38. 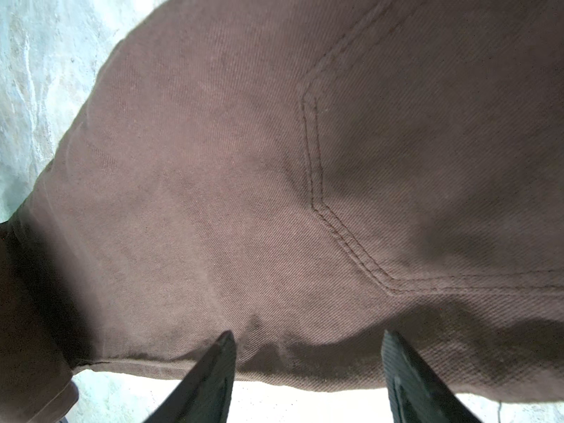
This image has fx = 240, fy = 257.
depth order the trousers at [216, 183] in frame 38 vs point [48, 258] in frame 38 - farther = point [48, 258] in frame 38
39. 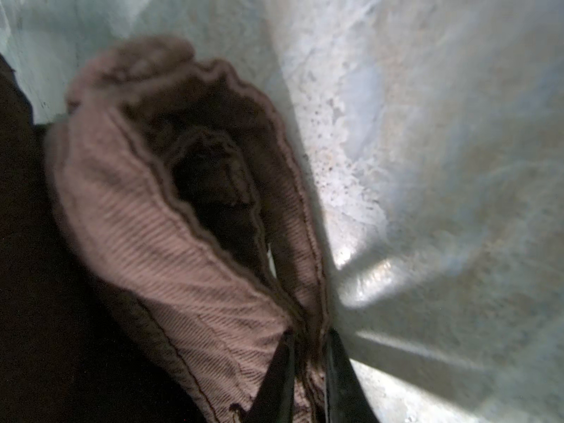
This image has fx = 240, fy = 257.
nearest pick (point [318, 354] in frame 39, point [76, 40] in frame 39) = point [318, 354] in frame 39
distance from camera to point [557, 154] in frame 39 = 36 mm
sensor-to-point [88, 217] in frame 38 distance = 265 mm
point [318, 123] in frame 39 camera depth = 62 mm
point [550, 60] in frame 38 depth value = 74 mm
